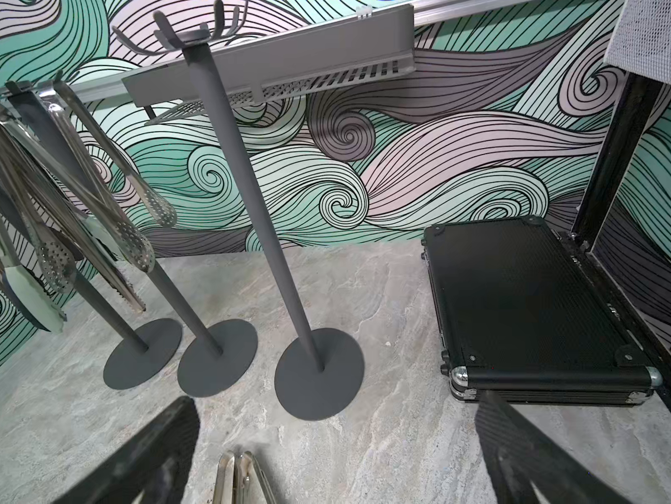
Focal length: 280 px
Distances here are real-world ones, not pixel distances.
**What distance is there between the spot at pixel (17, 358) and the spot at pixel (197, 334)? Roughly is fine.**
Roughly 17 inches.

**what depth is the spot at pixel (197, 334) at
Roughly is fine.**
It's roughly 18 inches from the lens.

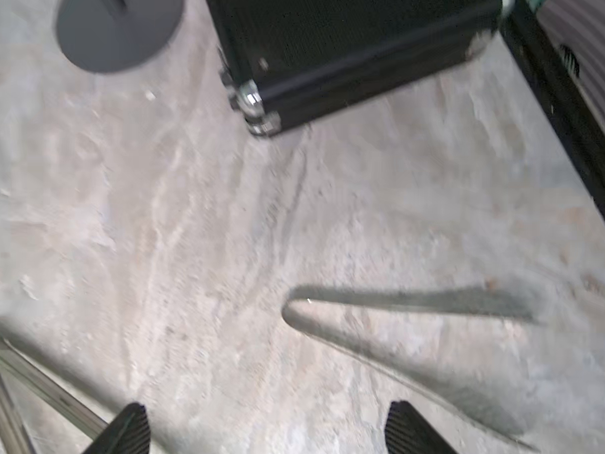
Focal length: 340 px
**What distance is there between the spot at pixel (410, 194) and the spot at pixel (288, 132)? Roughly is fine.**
Roughly 5 inches.

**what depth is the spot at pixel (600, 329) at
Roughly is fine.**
It's roughly 11 inches from the lens.

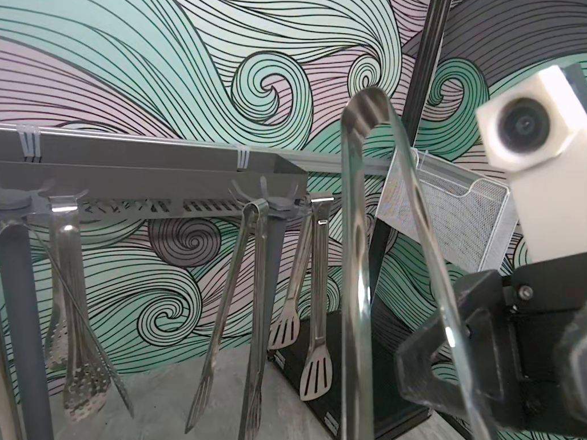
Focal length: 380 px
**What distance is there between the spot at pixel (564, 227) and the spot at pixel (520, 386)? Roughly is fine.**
Roughly 3 inches.

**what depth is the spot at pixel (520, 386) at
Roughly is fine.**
It's roughly 6 inches from the lens.

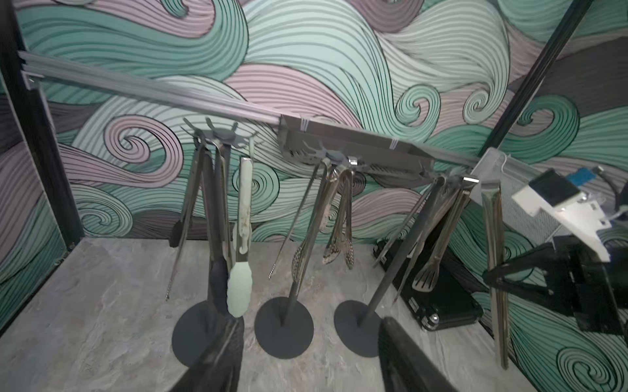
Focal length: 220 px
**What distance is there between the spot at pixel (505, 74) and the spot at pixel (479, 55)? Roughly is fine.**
Roughly 5 inches.

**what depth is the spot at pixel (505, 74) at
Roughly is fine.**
It's roughly 25 inches from the lens.

